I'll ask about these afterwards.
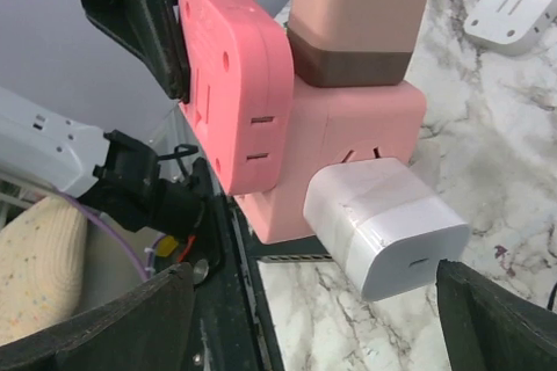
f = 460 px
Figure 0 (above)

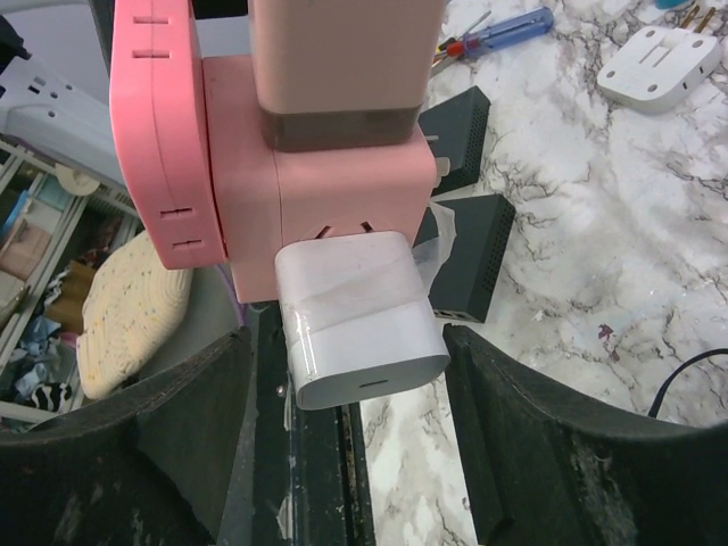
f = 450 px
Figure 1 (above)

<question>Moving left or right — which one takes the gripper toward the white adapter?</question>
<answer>right</answer>
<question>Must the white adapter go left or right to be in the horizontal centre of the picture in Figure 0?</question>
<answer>left</answer>
